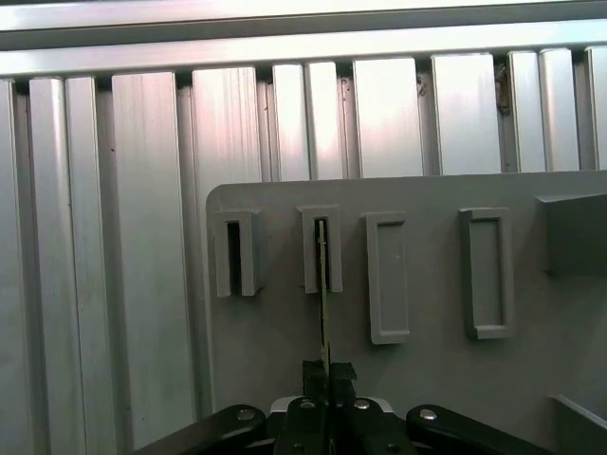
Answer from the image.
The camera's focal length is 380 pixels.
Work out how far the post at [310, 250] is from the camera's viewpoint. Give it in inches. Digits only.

6.3

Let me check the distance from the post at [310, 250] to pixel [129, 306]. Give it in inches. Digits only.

3.7

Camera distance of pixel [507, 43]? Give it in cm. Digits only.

18.6

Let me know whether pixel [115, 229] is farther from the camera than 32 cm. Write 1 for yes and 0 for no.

0

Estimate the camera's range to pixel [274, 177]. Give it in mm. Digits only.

186

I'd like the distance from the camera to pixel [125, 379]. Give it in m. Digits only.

0.182

